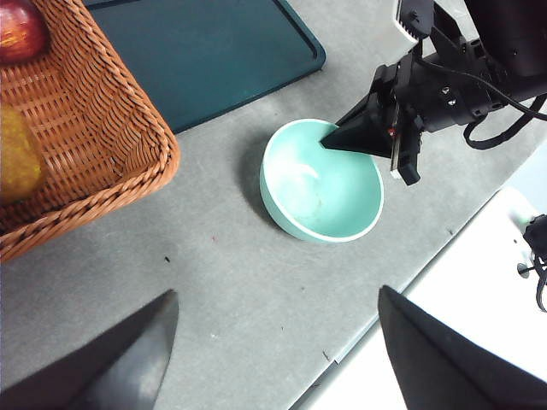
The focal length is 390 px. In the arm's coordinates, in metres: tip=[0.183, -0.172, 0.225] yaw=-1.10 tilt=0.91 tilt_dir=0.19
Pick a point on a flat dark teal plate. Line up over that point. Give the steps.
Flat dark teal plate: at (214, 51)
Where the gripper would land: (191, 370)
Error right in the image ≈ -0.011 m (measured in the arm's xy plane; from this camera angle, the point appears right of the landing spot)
Error up in the image ≈ 0.315 m
Image right, in the arm's axes = (cos(yaw), sin(yaw)) = (cos(-1.10), sin(-1.10)) = (0.454, -0.891)
Image up, in the arm's axes = (-sin(yaw), cos(yaw)) = (0.891, 0.454)
Move = error right * image right + error up * image up = -0.011 * (0.454, -0.891) + 0.315 * (0.891, 0.454) = (0.276, 0.153) m
New position = tip + move = (0.183, -0.172) + (0.276, 0.153) = (0.459, -0.019) m
Distance to move = sqrt(0.276^2 + 0.153^2) = 0.316 m
Already lined up (within 0.02 m)? 0.316 >= 0.02, so no
